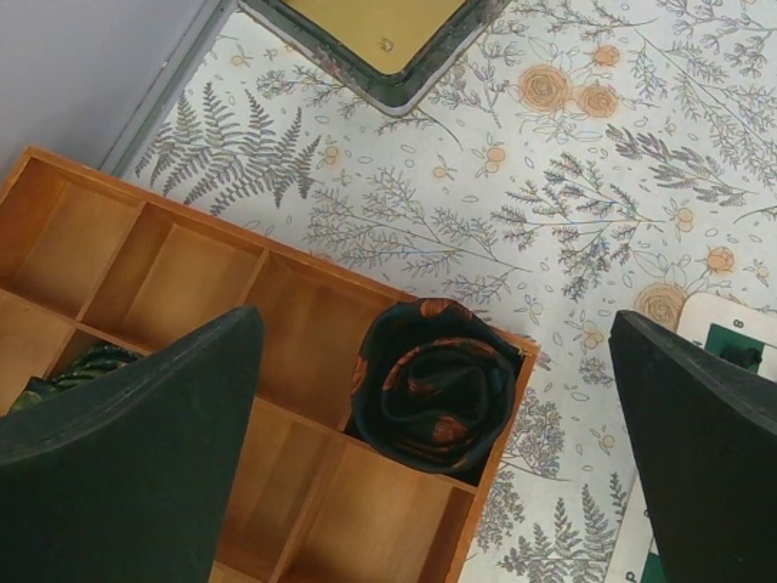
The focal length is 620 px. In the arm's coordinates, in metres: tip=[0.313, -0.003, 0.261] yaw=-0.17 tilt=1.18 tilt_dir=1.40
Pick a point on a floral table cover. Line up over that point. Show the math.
Floral table cover: at (737, 121)
Going straight down, the gripper lands at: (438, 390)
Gap right in the picture ≈ 0.219 m
Gap up in the picture ≈ 0.198 m
Picture right, in the arm's axes = (cos(yaw), sin(yaw)) = (cos(-0.17), sin(-0.17)) = (0.986, -0.169)
Picture up, in the arm's axes = (-sin(yaw), cos(yaw)) = (0.169, 0.986)
Move = gap right * picture right + gap up * picture up = 0.219 * (0.986, -0.169) + 0.198 * (0.169, 0.986) = (0.249, 0.158) m
New position = tip + move = (0.313, -0.003) + (0.249, 0.158) = (0.562, 0.155) m
Distance to move = sqrt(0.249^2 + 0.158^2) = 0.295 m
Already lined up (within 0.02 m)? 0.295 >= 0.02, so no
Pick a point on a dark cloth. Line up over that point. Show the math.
Dark cloth: at (434, 376)
Going straight down, the gripper lands at: (438, 390)
Gap right in the picture ≈ -0.002 m
Gap up in the picture ≈ 0.008 m
Picture right, in the arm's axes = (cos(yaw), sin(yaw)) = (cos(-0.17), sin(-0.17)) = (0.986, -0.169)
Picture up, in the arm's axes = (-sin(yaw), cos(yaw)) = (0.169, 0.986)
Move = gap right * picture right + gap up * picture up = -0.002 * (0.986, -0.169) + 0.008 * (0.169, 0.986) = (-0.001, 0.008) m
New position = tip + move = (0.313, -0.003) + (-0.001, 0.008) = (0.312, 0.005) m
Distance to move = sqrt((-0.001)^2 + 0.008^2) = 0.008 m
Already lined up (within 0.02 m)? 0.008 < 0.02, so yes
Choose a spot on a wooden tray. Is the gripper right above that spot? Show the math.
Wooden tray: at (321, 532)
Going straight down, the gripper lands at: (438, 390)
Gap right in the picture ≈ -0.069 m
Gap up in the picture ≈ -0.080 m
Picture right, in the arm's axes = (cos(yaw), sin(yaw)) = (cos(-0.17), sin(-0.17)) = (0.986, -0.169)
Picture up, in the arm's axes = (-sin(yaw), cos(yaw)) = (0.169, 0.986)
Move = gap right * picture right + gap up * picture up = -0.069 * (0.986, -0.169) + (-0.080) * (0.169, 0.986) = (-0.082, -0.067) m
New position = tip + move = (0.313, -0.003) + (-0.082, -0.067) = (0.231, -0.070) m
Distance to move = sqrt((-0.082)^2 + (-0.067)^2) = 0.106 m
Lined up (within 0.02 m)? 0.106 >= 0.02, so no
